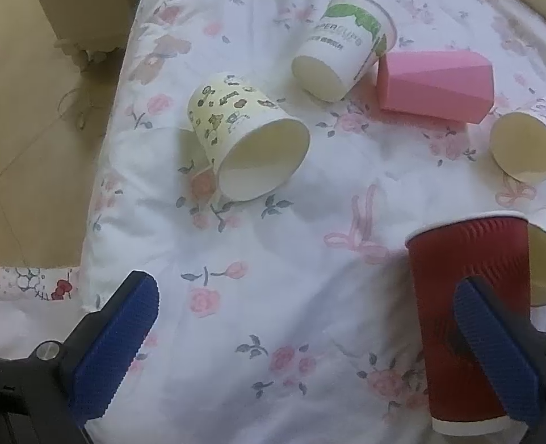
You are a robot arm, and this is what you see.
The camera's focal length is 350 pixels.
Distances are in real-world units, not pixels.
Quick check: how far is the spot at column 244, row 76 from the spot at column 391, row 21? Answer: Looks like 139 mm.
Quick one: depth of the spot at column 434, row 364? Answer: Approximately 177 mm.
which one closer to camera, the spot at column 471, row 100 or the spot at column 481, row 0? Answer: The closer one is the spot at column 471, row 100.
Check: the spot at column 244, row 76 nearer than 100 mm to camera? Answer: No
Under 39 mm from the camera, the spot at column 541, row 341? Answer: No
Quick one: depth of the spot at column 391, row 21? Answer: The depth is 252 mm.
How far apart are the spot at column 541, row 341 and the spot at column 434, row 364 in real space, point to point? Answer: Looks like 127 mm.
